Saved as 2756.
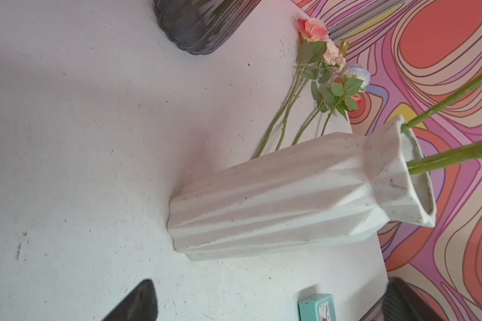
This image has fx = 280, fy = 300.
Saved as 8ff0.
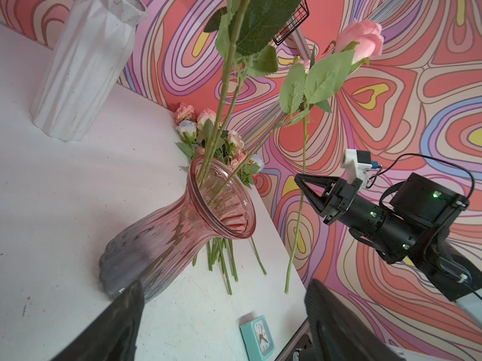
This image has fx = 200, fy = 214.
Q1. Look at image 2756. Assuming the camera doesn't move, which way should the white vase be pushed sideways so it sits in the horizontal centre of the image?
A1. left

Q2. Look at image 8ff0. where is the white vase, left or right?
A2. left

